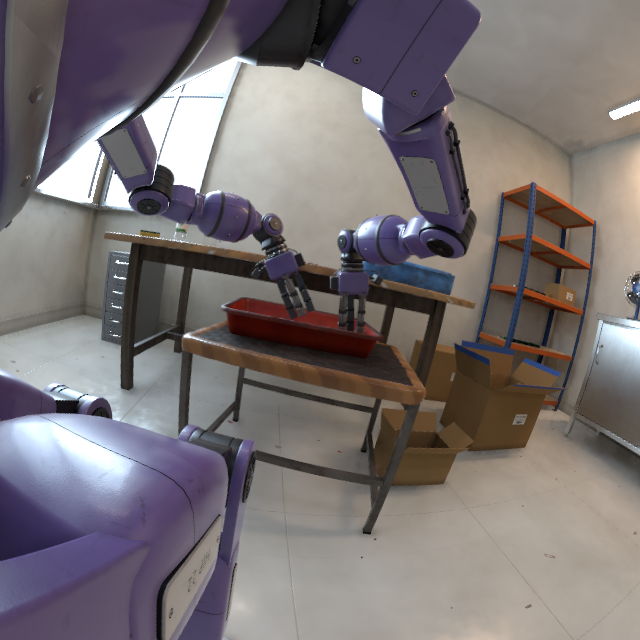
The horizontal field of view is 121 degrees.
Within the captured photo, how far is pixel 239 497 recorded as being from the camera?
280mm

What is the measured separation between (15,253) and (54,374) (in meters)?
0.98

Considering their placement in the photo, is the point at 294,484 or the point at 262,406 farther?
the point at 262,406

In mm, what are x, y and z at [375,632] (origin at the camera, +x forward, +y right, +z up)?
(396, 119, -671)

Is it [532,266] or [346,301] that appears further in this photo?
[532,266]

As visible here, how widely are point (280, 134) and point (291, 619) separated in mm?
2674

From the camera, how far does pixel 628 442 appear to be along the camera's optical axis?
3.328ft

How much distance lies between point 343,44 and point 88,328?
8.209 feet

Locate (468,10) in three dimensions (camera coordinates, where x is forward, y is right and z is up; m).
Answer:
(0.148, 0.135, 0.282)

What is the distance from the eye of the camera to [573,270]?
225.9 cm

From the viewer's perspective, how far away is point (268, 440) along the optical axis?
116.4cm

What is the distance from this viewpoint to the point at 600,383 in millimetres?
1362

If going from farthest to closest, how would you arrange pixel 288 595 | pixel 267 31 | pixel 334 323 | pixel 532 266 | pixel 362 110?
1. pixel 532 266
2. pixel 362 110
3. pixel 334 323
4. pixel 288 595
5. pixel 267 31

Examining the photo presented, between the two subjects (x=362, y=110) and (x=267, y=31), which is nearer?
(x=267, y=31)

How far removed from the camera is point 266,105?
79.35 inches

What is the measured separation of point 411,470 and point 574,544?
0.74 m

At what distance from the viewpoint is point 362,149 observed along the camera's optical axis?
212.5 centimetres

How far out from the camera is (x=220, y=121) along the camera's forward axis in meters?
1.99

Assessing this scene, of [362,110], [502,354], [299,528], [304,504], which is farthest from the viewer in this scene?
[362,110]

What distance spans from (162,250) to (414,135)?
115.9 centimetres

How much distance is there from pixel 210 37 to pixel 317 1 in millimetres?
154

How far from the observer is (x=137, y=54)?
2.52 inches

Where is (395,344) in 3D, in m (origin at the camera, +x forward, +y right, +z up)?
(2.385, 0.606, -0.197)
